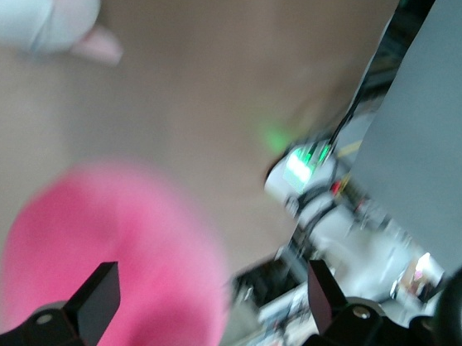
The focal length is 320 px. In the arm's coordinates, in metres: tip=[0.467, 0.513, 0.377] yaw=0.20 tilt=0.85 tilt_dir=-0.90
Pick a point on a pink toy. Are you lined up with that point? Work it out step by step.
Pink toy: pixel (112, 211)
Going straight down, the gripper lands at: (108, 53)
Error right in the picture ≈ -0.045 m
Error up in the picture ≈ -0.067 m
Picture right, in the arm's axes = (cos(yaw), sin(yaw)) = (cos(0.20), sin(0.20)) = (0.980, 0.199)
Picture up, in the arm's axes = (-sin(yaw), cos(yaw)) = (-0.199, 0.980)
Move = error right × picture right + error up × picture up = -0.045 × (0.980, 0.199) + (-0.067) × (-0.199, 0.980) = (-0.031, -0.075) m
Goal = tip + move = (0.467, 0.513) + (-0.031, -0.075) = (0.436, 0.438) m
Length of the move = √((-0.031)² + (-0.075)²) = 0.081 m
Lined up (within 0.02 m)? 0.081 ≥ 0.02, so no
